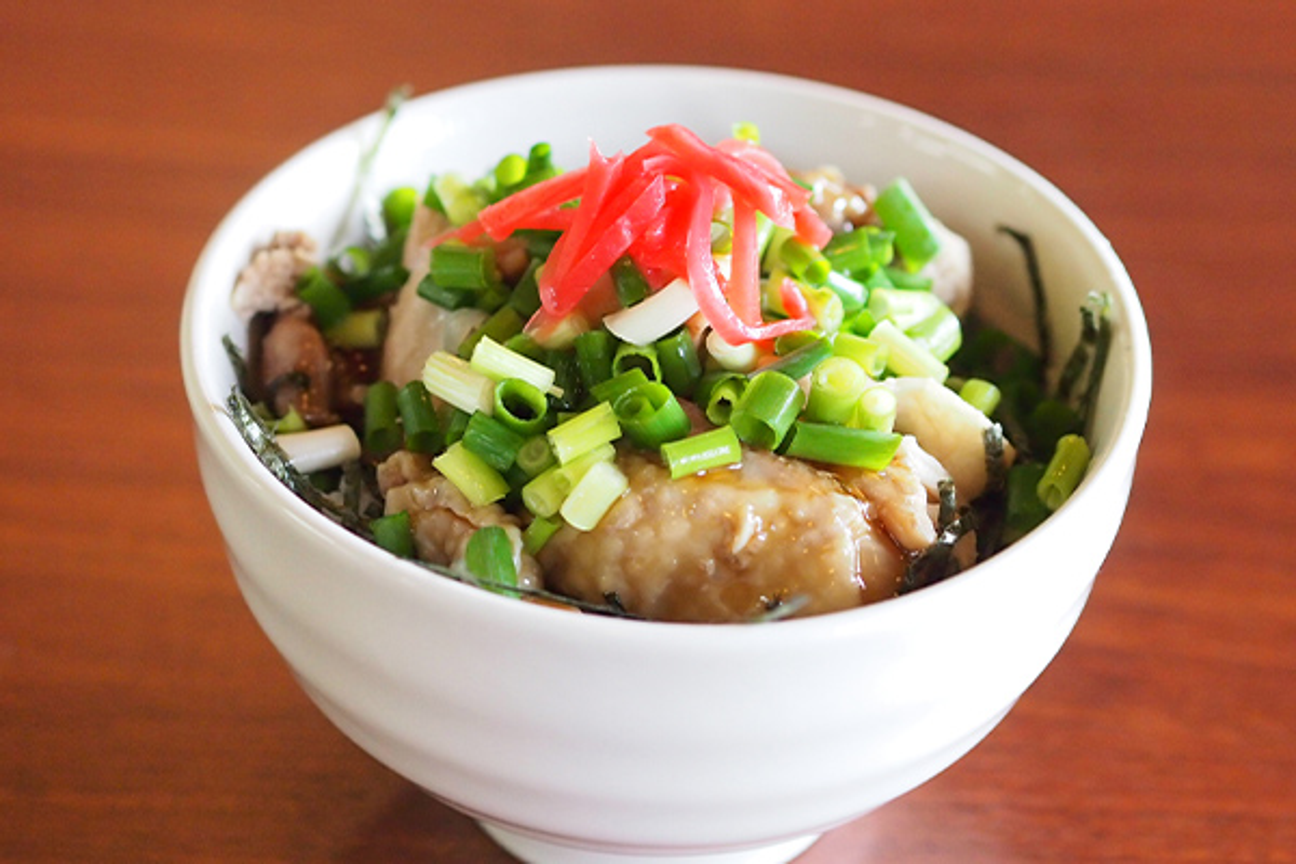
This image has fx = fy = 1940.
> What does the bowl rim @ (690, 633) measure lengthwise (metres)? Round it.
around 0.13 metres
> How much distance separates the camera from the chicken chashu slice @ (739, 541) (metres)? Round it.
It's roughly 0.28 metres from the lens.
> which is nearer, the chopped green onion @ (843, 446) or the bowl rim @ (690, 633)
It looks like the bowl rim is nearer.
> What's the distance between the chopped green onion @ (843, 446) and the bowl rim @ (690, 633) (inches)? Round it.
About 2 inches apart.
